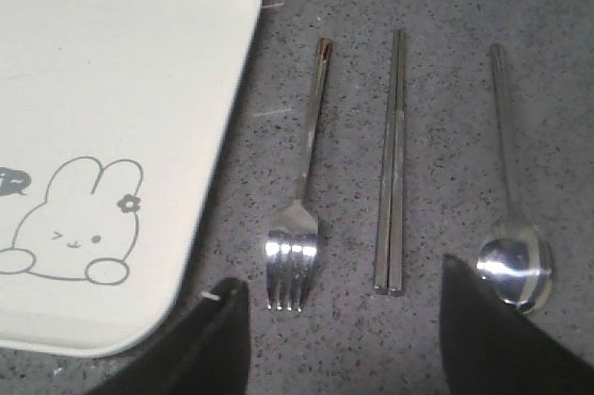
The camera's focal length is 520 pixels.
- range to the spoon: 0.265 m
- the spoon sideways correction: right by 0.085 m
- end effector to the fork axial: 0.140 m
